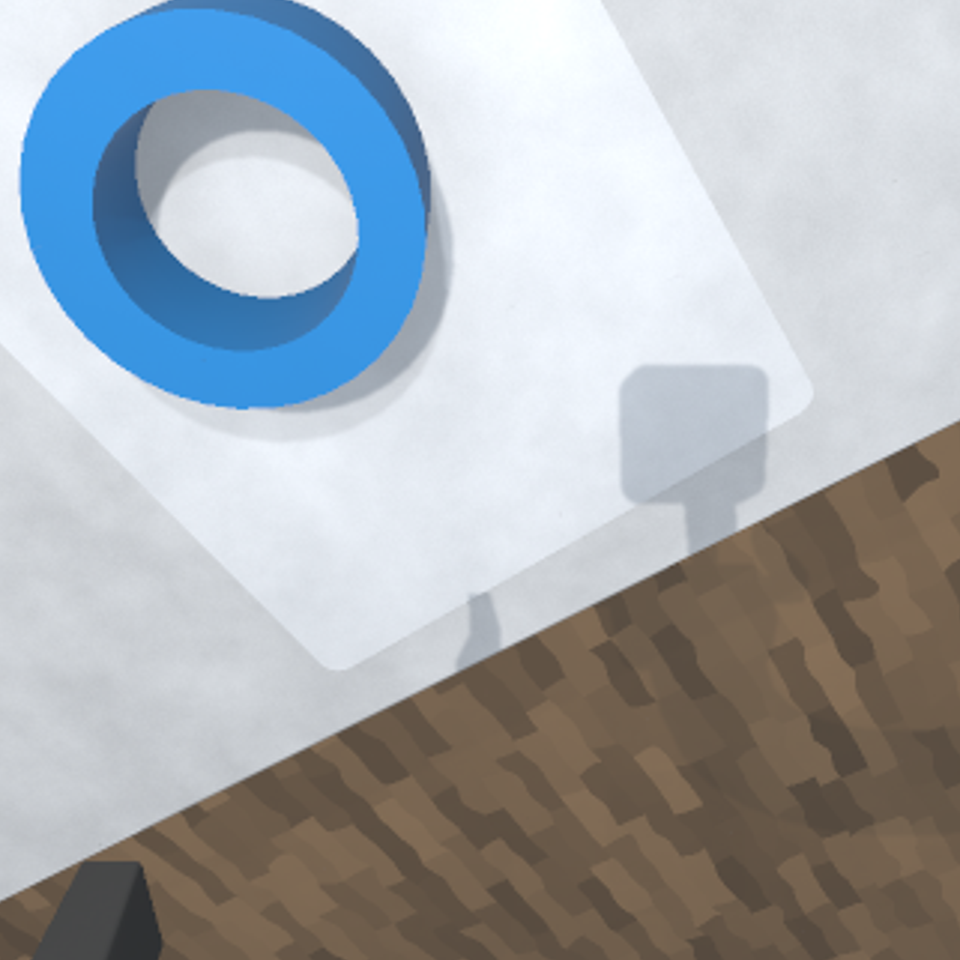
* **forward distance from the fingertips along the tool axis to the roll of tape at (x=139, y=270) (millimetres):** 249
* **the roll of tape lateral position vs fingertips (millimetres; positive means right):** -124
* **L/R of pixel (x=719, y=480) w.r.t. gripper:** right
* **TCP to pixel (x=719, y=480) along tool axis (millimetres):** 286
